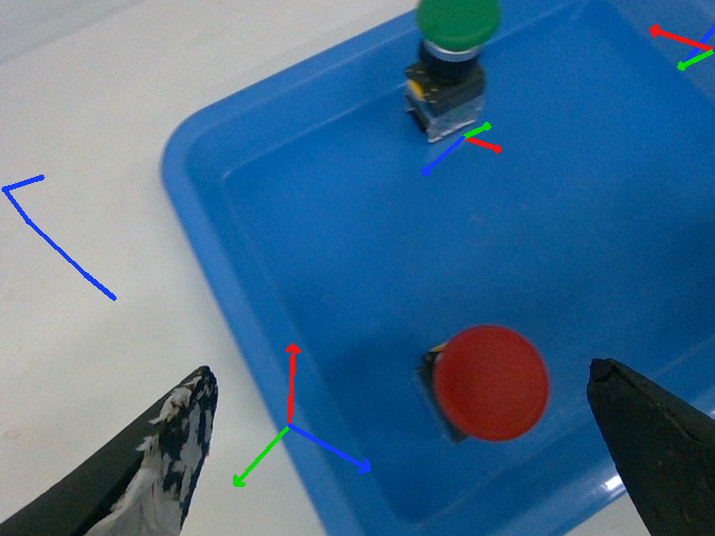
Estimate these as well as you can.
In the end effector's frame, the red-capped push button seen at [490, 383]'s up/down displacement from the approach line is 3 centimetres down.
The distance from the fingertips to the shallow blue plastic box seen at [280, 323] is 14 centimetres.
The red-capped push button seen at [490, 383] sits 15 centimetres from the camera.
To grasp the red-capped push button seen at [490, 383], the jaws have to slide right.
